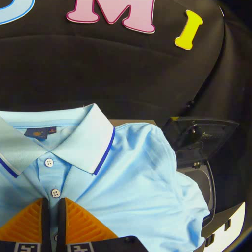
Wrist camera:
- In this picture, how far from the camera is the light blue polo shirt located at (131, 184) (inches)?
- Approximately 6.7 in.
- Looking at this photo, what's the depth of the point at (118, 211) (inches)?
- I'd estimate 5.6 in.
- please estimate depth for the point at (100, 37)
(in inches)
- Depth: 21.1 in.
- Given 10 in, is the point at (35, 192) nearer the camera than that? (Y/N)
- Y
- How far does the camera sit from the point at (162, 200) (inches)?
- It's roughly 6.7 in from the lens.
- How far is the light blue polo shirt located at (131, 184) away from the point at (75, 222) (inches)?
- It comes to 3.5 in.
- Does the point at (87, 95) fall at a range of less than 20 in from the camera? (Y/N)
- N
